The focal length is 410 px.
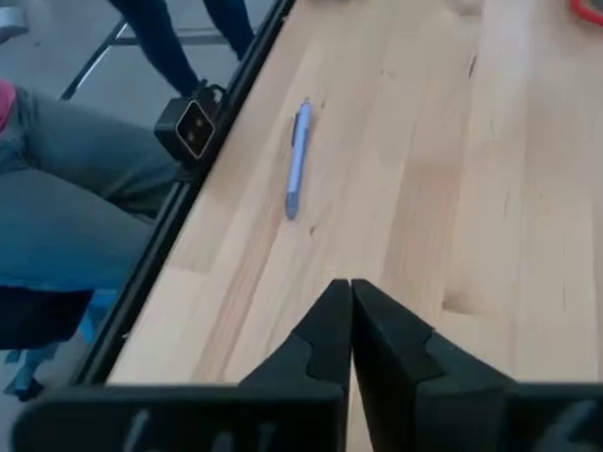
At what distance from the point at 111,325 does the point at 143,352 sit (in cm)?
4.1

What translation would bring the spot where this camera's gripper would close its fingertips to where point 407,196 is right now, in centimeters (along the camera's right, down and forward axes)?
(7.4, -4.3, 22.2)

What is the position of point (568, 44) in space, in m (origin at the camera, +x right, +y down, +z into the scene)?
(0.256, -0.174, 0.374)

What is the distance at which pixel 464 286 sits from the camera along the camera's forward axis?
0.921 ft

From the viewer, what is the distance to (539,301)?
0.26 meters

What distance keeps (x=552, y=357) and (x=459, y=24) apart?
0.35 metres

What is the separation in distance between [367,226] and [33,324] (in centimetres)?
75.0

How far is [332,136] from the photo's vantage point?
15.11 inches

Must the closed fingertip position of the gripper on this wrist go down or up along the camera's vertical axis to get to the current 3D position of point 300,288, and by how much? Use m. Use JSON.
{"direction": "down", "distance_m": 0.029}

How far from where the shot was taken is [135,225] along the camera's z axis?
80.5cm

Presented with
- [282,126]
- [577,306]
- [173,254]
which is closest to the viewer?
[577,306]

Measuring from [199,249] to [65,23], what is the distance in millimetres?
3006

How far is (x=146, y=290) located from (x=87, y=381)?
0.08 m

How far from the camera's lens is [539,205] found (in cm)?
29.9

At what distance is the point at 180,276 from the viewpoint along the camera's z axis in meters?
0.34

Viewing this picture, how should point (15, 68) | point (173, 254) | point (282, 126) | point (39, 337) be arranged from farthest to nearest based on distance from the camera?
point (15, 68) > point (39, 337) > point (282, 126) > point (173, 254)

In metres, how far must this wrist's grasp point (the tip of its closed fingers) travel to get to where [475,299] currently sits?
0.20

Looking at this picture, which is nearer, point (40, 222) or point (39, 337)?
point (40, 222)

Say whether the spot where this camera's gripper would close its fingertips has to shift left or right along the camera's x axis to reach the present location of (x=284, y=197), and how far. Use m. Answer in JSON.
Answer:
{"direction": "left", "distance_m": 0.029}

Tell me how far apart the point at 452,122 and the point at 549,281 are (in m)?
0.16

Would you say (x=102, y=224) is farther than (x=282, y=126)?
Yes

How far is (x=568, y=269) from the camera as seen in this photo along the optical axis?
27.0 cm

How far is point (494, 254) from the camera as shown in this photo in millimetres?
288

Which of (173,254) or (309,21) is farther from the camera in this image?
(309,21)

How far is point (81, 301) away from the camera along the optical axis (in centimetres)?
82.0

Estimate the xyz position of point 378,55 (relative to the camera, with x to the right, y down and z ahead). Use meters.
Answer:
(0.083, -0.182, 0.429)

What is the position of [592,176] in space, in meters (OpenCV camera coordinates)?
(0.223, -0.038, 0.300)
